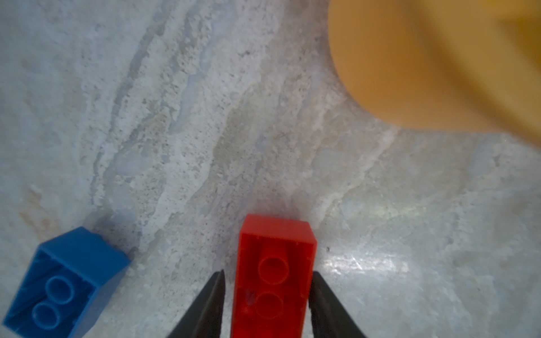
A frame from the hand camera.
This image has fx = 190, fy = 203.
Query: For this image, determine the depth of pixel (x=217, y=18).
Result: Approx. 8.7 centimetres.
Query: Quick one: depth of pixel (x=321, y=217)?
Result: Approx. 9.8 centimetres.
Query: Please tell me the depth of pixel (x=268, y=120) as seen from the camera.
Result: Approx. 9.3 centimetres.
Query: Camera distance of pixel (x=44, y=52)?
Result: Approx. 9.3 centimetres.
